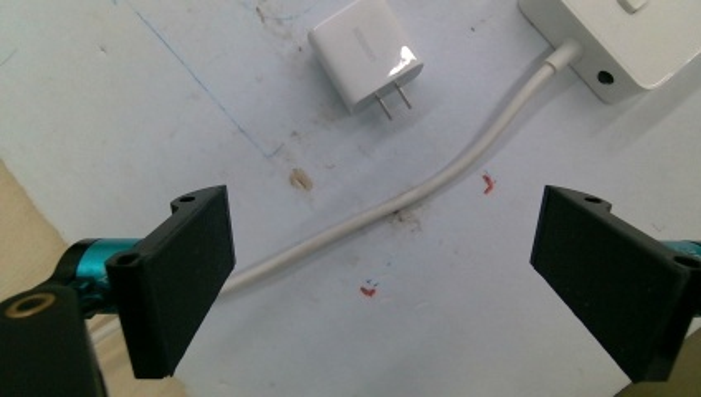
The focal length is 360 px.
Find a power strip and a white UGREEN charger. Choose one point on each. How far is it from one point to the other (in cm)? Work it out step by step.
Power strip: at (639, 35), depth ~ 18.2 cm
White UGREEN charger: at (359, 40), depth ~ 19.2 cm
Gap in the image plane ~ 14.2 cm
Depth gap = 19.2 - 18.2 = 1.0 cm
Distance = sqrt(gap in the image plane**2 + depth gap**2) = sqrt(14.2**2 + 1.0**2) = 14.2 cm
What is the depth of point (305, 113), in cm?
22.1
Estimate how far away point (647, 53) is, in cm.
18.2
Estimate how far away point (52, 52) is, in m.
0.230
